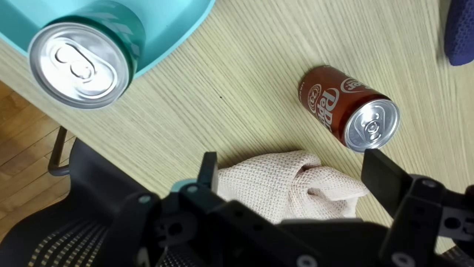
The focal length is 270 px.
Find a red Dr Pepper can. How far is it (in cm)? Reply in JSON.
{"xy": [344, 107], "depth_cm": 24.4}
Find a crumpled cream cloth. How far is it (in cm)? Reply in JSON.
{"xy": [266, 185], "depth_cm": 34.0}
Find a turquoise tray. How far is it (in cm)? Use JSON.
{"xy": [174, 22], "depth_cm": 26.3}
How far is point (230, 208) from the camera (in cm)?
9.6
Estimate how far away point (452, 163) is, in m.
0.439
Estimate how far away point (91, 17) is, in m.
0.166
